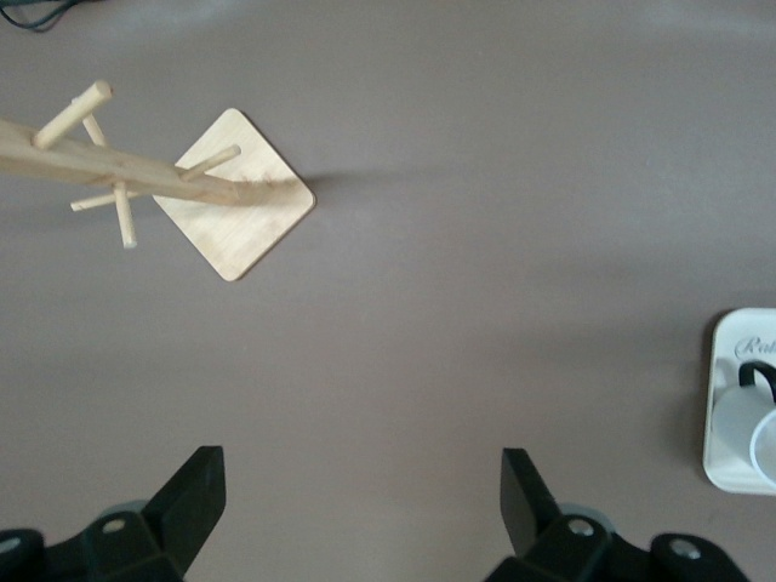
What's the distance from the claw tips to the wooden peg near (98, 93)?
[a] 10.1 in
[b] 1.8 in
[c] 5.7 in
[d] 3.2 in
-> [a]
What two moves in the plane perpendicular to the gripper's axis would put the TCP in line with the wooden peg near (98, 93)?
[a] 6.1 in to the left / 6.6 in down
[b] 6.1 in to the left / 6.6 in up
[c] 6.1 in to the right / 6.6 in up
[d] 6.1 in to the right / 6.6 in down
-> [b]
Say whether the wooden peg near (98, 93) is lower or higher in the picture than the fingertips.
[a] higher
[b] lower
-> [a]
